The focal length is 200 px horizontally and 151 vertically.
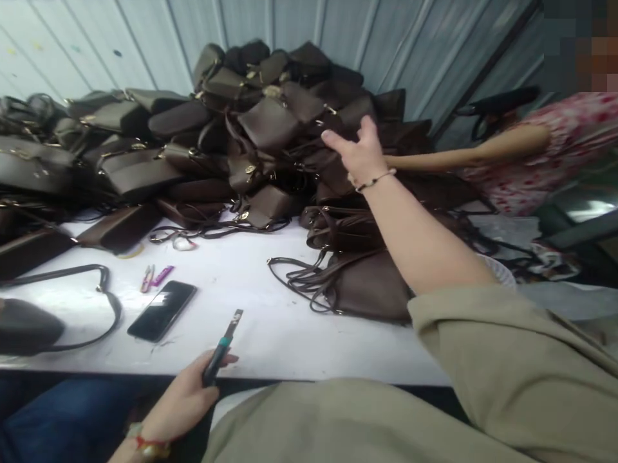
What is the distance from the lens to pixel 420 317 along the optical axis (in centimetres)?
26.8

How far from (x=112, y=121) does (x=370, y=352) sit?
1.115 metres

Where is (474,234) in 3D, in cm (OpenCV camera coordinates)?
(46.4, 1.0, 66.0)

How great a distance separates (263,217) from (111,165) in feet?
1.737

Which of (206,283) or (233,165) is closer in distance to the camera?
(206,283)

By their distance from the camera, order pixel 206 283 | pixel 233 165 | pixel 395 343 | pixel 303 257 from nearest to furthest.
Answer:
pixel 395 343, pixel 206 283, pixel 303 257, pixel 233 165

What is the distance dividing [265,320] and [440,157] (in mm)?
756

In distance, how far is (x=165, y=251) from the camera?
55.5 cm

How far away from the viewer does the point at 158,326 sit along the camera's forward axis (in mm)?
402

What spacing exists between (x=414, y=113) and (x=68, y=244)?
1.851 m

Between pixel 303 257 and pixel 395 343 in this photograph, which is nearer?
pixel 395 343

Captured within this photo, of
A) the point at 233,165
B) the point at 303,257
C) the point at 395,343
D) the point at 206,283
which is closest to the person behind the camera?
the point at 395,343

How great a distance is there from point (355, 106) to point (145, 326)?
103.5cm

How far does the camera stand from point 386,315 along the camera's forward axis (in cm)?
46.4

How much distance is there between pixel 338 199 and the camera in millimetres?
590

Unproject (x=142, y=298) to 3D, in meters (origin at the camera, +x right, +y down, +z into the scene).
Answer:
(-0.411, 0.220, 0.447)

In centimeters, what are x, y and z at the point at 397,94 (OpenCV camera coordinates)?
(37.4, -79.4, 95.8)

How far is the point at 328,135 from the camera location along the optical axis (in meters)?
0.314

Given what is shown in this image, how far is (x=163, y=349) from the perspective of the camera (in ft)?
1.252

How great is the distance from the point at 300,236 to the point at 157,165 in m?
0.569

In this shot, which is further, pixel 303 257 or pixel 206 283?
pixel 303 257

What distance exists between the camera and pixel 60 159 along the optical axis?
50.4cm

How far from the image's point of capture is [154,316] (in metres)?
0.416
